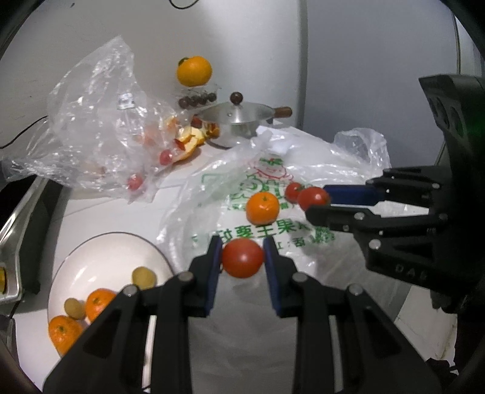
Input: Does the big orange at pixel (263,205) fall short of being as close to the camera as the tomato at pixel (243,257)? Answer in JSON.
Output: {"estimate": "yes"}
Input: Assuming identical actual sizes, which would cover fewer pixels: the big orange at pixel (263,205) or the tomato at pixel (243,257)? Answer in JSON.
Output: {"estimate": "the big orange"}
